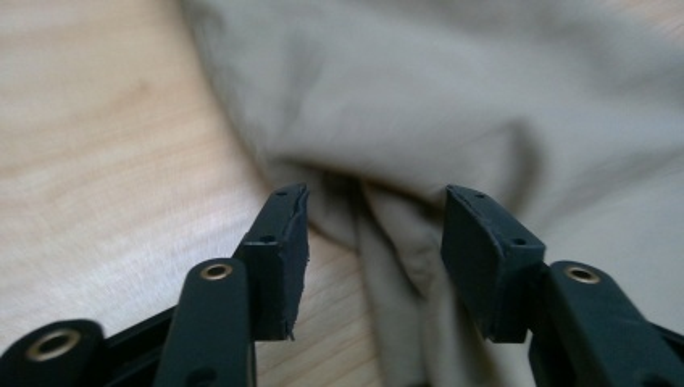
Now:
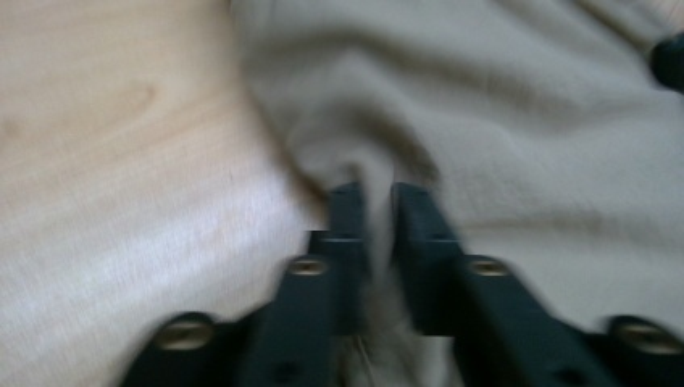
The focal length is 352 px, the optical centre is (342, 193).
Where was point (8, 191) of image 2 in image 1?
[143, 126]
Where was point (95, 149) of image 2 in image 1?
[199, 104]
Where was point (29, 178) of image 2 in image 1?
[156, 119]
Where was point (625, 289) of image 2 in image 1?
[596, 232]
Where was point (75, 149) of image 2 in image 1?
[185, 103]
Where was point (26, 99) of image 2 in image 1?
[153, 70]
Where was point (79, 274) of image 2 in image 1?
[189, 182]
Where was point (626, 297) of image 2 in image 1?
[597, 238]
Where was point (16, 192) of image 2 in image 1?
[148, 128]
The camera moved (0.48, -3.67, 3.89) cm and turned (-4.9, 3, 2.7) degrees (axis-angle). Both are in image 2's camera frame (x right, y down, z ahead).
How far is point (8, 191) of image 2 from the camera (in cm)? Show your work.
Match in image 1: (143, 126)
Lens distortion: small
Without the rotation = (143, 126) rotated by (4.9, -3, -2.7) degrees = (110, 102)
Parallax in x = 110 − 8 = 102 px
Pixels from centre = 110 − 342 = -232 px
Depth = (focal length × move right − pixels from centre × move ahead) / parallax = (352 × 0.48 − (-232) × 3.89) / 102 = (168.96 − (-902.48)) / 102 = 1071.44 / 102 = 10.5 cm
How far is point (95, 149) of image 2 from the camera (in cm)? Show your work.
Match in image 1: (199, 104)
Lens distortion: small
Without the rotation = (199, 104) rotated by (4.9, -3, -2.7) degrees = (168, 76)
Parallax in x = 168 − 95 = 73 px
Pixels from centre = 168 − 342 = -174 px
Depth = (focal length × move right − pixels from centre × move ahead) / parallax = (352 × 0.48 − (-174) × 3.89) / 73 = (168.96 − (-676.86)) / 73 = 845.82 / 73 = 11.6 cm
